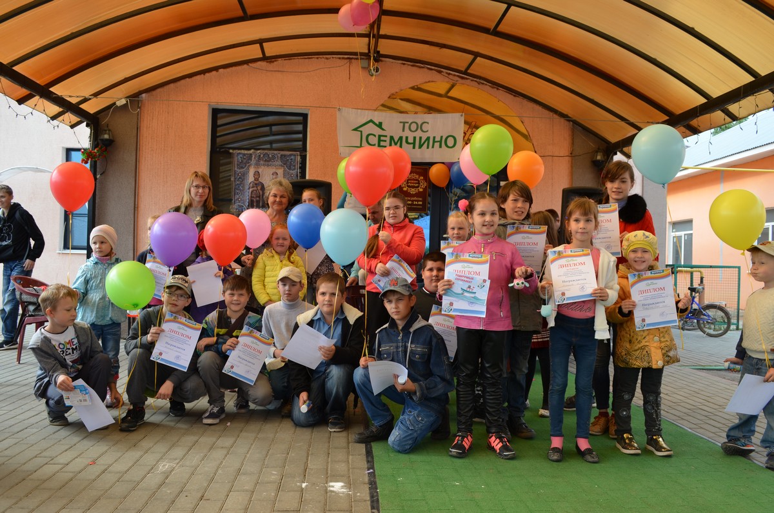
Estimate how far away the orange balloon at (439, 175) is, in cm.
832.8
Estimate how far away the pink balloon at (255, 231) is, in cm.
489.5
